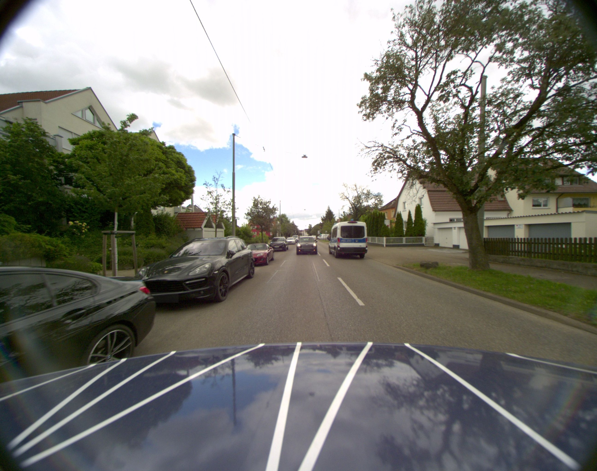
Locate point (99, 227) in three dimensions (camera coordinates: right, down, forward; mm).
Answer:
(-11932, -640, 12516)

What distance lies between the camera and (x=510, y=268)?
8.84m

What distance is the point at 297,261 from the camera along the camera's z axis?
13700 millimetres

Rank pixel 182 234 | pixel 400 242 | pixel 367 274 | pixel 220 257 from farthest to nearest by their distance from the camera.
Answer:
pixel 400 242 → pixel 182 234 → pixel 367 274 → pixel 220 257

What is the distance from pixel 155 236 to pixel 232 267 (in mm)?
10148

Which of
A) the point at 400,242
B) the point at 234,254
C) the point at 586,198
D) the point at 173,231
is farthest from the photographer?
the point at 586,198

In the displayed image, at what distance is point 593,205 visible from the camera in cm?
2541

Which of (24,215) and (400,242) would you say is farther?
(400,242)

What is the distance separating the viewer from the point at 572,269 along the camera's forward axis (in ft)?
23.1

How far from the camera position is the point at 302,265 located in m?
11.9

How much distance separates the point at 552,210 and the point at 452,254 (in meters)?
19.1

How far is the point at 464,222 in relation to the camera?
7.64 m

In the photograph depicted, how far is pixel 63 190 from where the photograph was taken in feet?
44.5

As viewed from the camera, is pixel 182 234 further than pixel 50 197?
Yes

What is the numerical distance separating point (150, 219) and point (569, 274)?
19449 mm

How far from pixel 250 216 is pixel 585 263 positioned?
25.1 metres

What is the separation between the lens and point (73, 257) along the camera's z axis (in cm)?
829

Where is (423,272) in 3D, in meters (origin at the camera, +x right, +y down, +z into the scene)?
(5.13, 1.43, 8.68)

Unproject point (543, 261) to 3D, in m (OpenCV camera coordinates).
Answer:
(9.27, 0.89, 7.97)

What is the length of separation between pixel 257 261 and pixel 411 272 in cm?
741

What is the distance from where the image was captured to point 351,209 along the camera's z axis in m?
26.3

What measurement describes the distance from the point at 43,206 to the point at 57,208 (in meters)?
0.85
